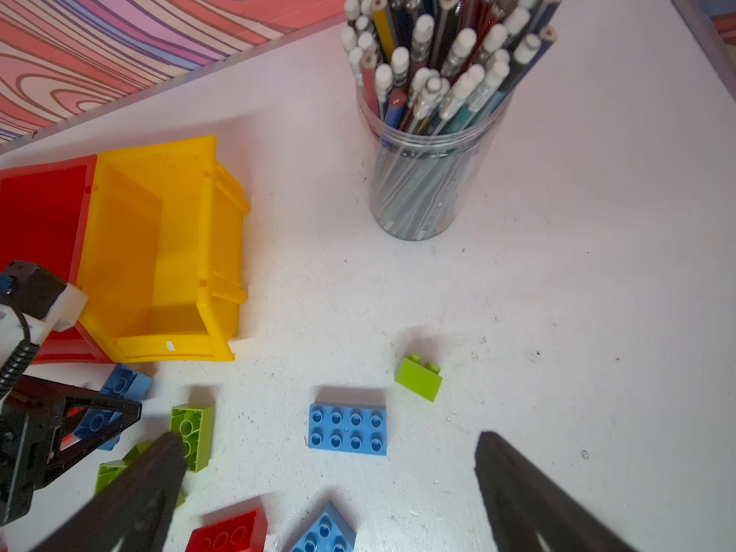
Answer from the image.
physical length of the blue lego at pixel (x=348, y=430): 63 mm
d(the small green lego at pixel (x=416, y=377), the yellow container at pixel (x=161, y=252)): 289 mm
the blue lego at pixel (x=348, y=430) depth from viewpoint: 257 mm
